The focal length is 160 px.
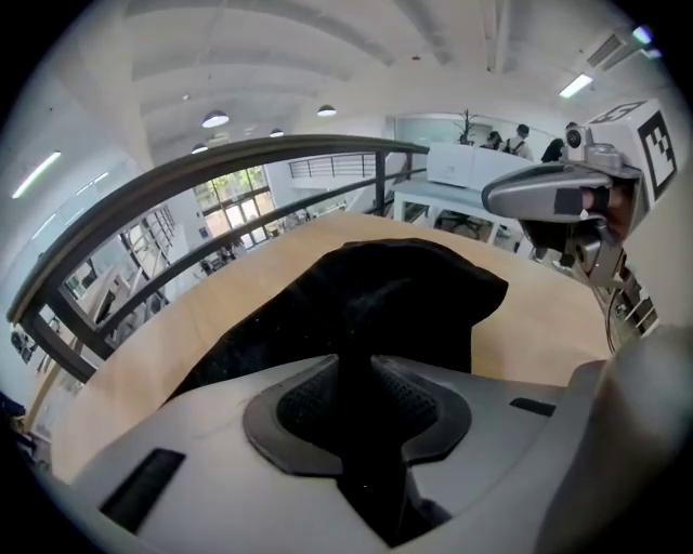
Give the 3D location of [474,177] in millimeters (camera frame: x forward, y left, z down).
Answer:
(741, -717, -570)

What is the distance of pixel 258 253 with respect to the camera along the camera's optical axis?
356 mm

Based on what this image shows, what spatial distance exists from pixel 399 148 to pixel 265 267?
1149 mm

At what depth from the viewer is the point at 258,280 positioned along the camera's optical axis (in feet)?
0.911

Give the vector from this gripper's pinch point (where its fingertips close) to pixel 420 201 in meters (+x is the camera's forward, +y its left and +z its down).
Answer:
(0.669, -0.352, -0.439)

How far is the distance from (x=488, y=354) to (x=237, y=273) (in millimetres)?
436

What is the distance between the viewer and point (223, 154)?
0.290m

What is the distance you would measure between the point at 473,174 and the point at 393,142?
525 millimetres

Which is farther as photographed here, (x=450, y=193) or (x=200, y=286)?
(x=450, y=193)

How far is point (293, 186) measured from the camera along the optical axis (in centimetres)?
744.4

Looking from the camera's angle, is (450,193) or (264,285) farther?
(450,193)

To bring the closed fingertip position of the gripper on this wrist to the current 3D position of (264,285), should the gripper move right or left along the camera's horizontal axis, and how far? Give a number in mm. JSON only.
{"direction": "left", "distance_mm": 160}

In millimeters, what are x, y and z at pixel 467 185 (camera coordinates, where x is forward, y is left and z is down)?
(788, -687, -537)

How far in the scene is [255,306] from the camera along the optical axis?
230mm

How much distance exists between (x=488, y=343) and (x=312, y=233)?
0.419 meters

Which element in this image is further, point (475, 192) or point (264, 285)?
point (475, 192)

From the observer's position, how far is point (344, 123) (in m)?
4.490

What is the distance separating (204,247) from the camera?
1.170 feet

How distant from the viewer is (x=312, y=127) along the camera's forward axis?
489.1 centimetres

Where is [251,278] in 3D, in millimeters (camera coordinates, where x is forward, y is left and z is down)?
(285, 190, 6)

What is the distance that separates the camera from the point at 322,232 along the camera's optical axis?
417mm

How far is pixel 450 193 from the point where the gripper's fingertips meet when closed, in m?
0.957

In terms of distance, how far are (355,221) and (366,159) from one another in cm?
622.2

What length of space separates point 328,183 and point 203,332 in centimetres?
761.9
